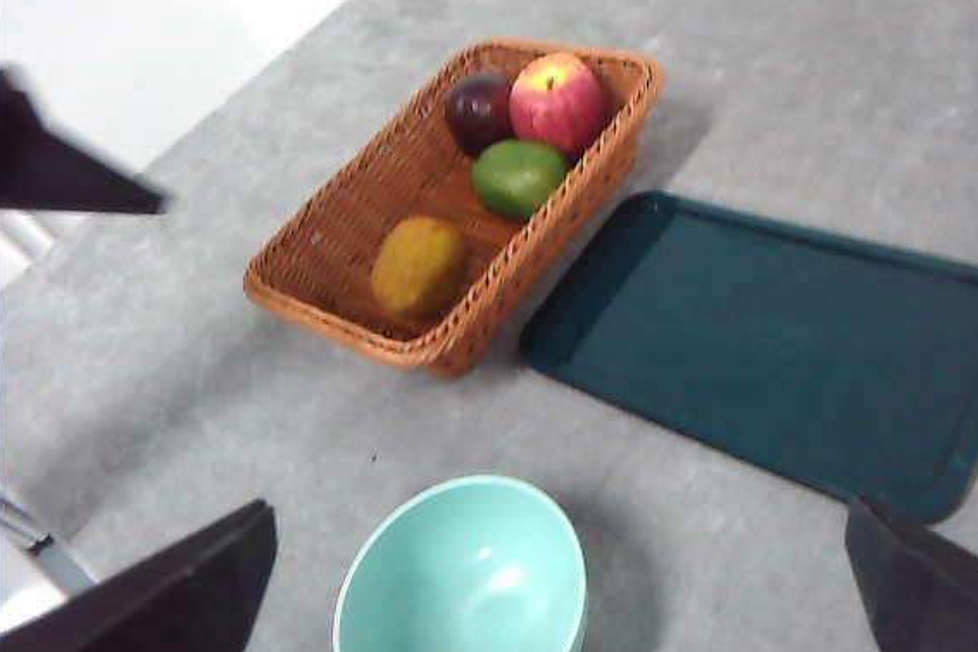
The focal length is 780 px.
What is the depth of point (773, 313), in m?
0.462
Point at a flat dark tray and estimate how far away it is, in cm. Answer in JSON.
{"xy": [790, 347], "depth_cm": 44.4}
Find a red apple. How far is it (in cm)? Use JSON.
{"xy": [561, 100], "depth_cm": 53.0}
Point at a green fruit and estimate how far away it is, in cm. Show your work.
Pixel: (518, 175)
Edge pixels: (485, 207), (544, 144)
Span in pixels = √((544 − 485)² + (207 − 144)²) = 86 px
Actual span ≈ 6.0 cm
Distance = focal length × actual span ÷ span in pixels = 780 × 6.0 ÷ 86 = 54.4 cm
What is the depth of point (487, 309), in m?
0.466
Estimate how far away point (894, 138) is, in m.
0.525
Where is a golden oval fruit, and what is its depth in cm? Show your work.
Pixel: (420, 263)
Edge pixels: (396, 314), (443, 221)
Span in pixels = √((443 − 396)² + (314 − 221)²) = 104 px
Actual span ≈ 7.0 cm
Distance = focal length × actual span ÷ span in pixels = 780 × 7.0 ÷ 104 = 52.5 cm
